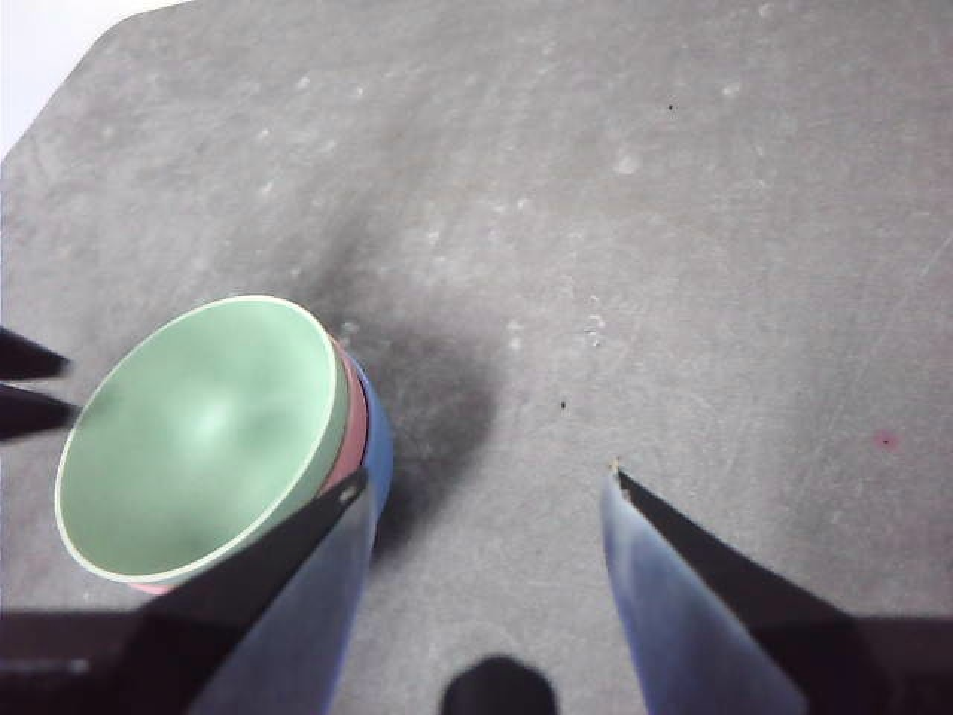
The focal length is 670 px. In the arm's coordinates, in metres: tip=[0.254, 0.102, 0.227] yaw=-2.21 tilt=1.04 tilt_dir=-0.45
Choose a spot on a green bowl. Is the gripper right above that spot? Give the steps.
Green bowl: pixel (210, 435)
Spot straight below the gripper: (633, 694)
Error right in the picture ≈ -0.222 m
Error up in the picture ≈ 0.138 m
Picture right, in the arm's axes = (cos(yaw), sin(yaw)) = (cos(-2.21), sin(-2.21)) = (-0.597, -0.803)
Picture up, in the arm's axes = (-sin(yaw), cos(yaw)) = (0.803, -0.597)
Move = error right * picture right + error up * picture up = -0.222 * (-0.597, -0.803) + 0.138 * (0.803, -0.597) = (0.243, 0.096) m
Target = tip + move = (0.254, 0.102) + (0.243, 0.096) = (0.497, 0.198) m
Distance to move = sqrt(0.243^2 + 0.096^2) = 0.261 m
Lined up (within 0.02 m)? 0.261 >= 0.02, so no
